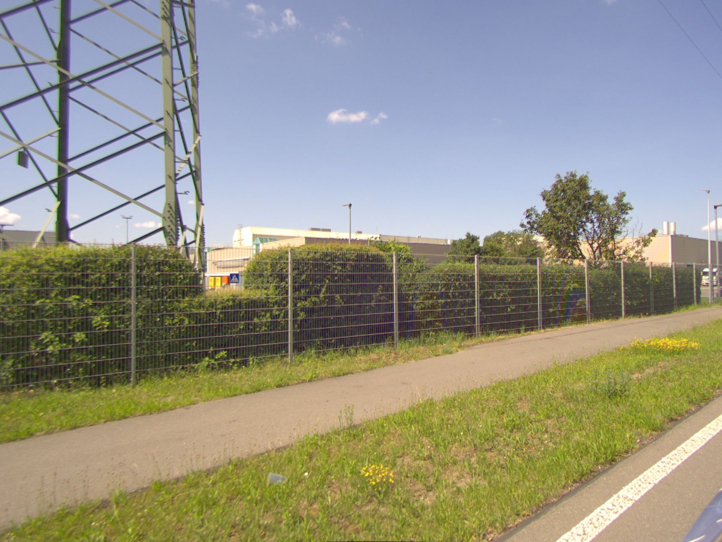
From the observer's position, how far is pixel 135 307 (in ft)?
22.2

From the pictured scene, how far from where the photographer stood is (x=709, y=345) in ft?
27.4

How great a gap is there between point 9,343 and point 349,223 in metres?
16.1

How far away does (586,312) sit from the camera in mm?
14322

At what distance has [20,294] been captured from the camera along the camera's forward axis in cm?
691

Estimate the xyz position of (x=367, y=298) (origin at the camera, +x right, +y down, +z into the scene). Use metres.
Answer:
(0.16, 0.60, 10.10)

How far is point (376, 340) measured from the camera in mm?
9990

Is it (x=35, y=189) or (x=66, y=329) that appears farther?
(x=35, y=189)

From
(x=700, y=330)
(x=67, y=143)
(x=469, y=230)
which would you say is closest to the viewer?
(x=700, y=330)

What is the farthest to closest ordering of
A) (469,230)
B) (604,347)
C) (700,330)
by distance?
1. (469,230)
2. (700,330)
3. (604,347)

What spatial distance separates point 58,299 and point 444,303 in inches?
302

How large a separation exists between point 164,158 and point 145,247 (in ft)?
8.96

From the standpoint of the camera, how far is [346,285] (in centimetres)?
933

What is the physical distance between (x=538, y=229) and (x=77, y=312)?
1675 centimetres

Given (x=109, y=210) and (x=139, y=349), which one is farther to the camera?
(x=109, y=210)

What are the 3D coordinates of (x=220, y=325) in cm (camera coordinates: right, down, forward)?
(-252, 95, 816)

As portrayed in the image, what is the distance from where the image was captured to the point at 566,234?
54.4 ft

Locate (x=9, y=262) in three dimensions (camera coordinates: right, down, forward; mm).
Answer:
(-5257, -124, 6886)

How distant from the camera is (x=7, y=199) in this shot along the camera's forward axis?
29.7ft

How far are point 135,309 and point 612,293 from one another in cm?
1495

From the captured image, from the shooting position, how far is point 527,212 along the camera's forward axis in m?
18.2

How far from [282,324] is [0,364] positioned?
14.9ft

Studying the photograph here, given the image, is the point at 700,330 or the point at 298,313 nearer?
the point at 298,313
